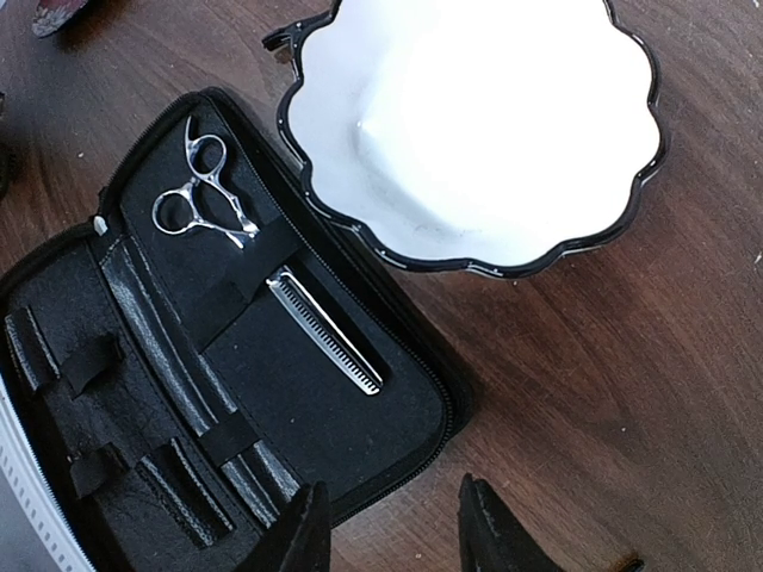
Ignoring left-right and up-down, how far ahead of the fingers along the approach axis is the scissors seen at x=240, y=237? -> The scissors seen at x=240, y=237: 10.5 cm.
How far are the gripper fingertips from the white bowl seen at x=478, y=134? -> Around 13.9 cm, I'd say.
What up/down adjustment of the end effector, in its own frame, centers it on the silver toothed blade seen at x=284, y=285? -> Roughly 1.9 cm up.
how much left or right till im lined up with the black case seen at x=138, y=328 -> I'd say 13.2 cm left.
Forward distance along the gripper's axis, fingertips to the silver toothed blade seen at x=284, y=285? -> 9.1 cm forward.
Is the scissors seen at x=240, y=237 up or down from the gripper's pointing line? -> Move the gripper up.
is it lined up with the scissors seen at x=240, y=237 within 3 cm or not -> No.
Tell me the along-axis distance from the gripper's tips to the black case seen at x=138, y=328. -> Approx. 9.6 cm.
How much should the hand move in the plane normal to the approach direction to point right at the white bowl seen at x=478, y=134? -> Move 3.6 cm right and 8.1 cm up.
